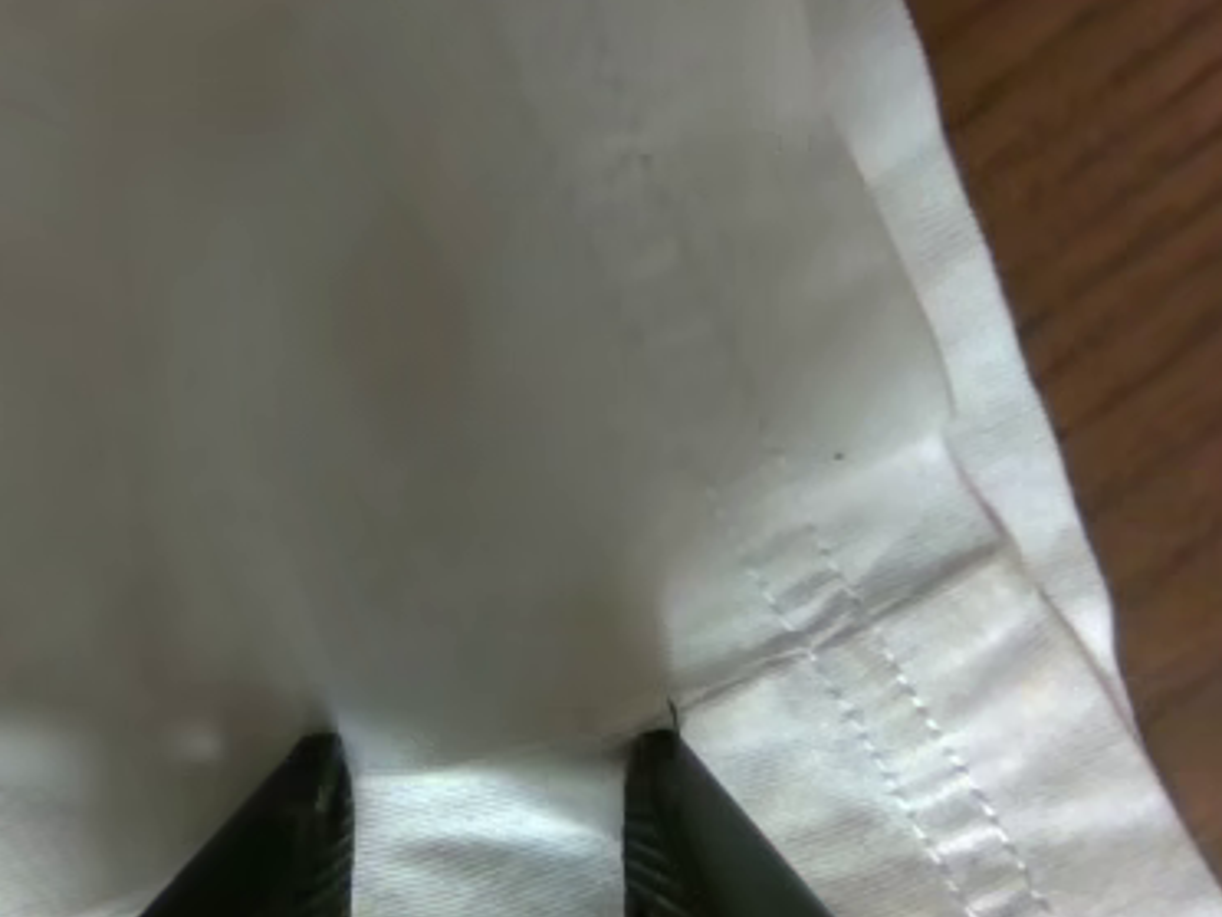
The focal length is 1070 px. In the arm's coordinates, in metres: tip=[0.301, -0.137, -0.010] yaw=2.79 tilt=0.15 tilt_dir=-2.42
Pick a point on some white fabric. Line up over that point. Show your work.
White fabric: at (221, 294)
Spot straight below the gripper: (482, 798)
Error right in the picture ≈ -0.020 m
Error up in the picture ≈ 0.047 m
Picture right, in the arm's axes = (cos(yaw), sin(yaw)) = (cos(2.79), sin(2.79)) = (-0.939, 0.344)
Picture up, in the arm's axes = (-sin(yaw), cos(yaw)) = (-0.344, -0.939)
Move = error right * picture right + error up * picture up = -0.020 * (-0.939, 0.344) + 0.047 * (-0.344, -0.939) = (0.003, -0.051) m
Target = tip + move = (0.301, -0.137) + (0.003, -0.051) = (0.304, -0.188) m
Distance to move = sqrt(0.003^2 + (-0.051)^2) = 0.051 m
Already lined up (within 0.02 m)? 0.051 >= 0.02, so no
